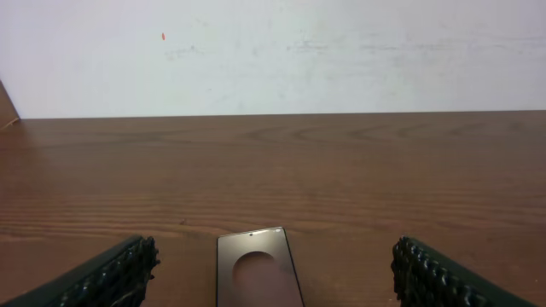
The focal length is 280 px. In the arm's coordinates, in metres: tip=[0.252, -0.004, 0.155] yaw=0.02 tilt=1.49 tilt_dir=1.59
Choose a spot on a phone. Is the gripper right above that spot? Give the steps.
Phone: at (257, 277)
Where the gripper would land: below the image
Gap right in the image ≈ -0.017 m
Gap up in the image ≈ 0.106 m
Image right, in the arm's axes = (cos(yaw), sin(yaw)) = (cos(0.02), sin(0.02)) = (1.000, 0.020)
Image up, in the arm's axes = (-sin(yaw), cos(yaw)) = (-0.020, 1.000)
Move = gap right · image right + gap up · image up = -0.017 · (1.000, 0.020) + 0.106 · (-0.020, 1.000) = (-0.019, 0.106) m
New position = tip + move = (0.252, -0.004) + (-0.019, 0.106) = (0.233, 0.102) m
Length of the move = √((-0.019)² + 0.106²) = 0.108 m
Lined up (within 0.02 m)? 0.108 ≥ 0.02, so no
